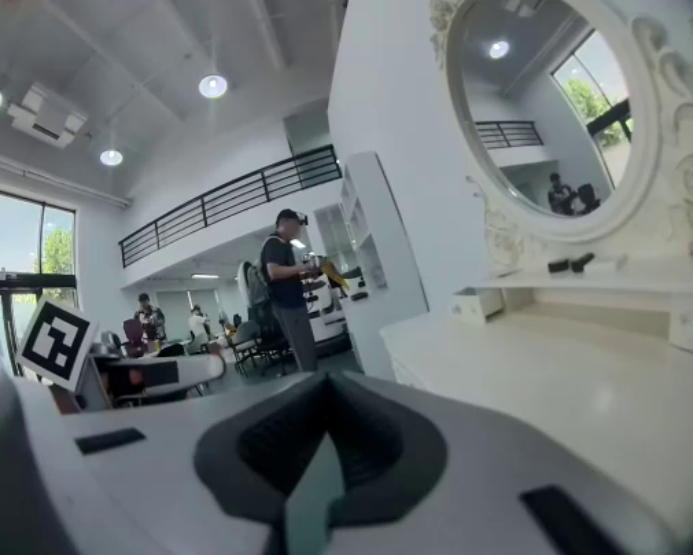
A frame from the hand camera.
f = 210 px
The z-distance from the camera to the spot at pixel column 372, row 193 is 151 cm.
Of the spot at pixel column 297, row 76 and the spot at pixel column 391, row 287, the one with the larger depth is the spot at pixel column 297, row 76.
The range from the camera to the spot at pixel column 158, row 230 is 359 cm.
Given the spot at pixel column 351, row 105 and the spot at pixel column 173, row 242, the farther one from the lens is the spot at pixel column 173, row 242.
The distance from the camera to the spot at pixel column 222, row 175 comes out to 365 cm.
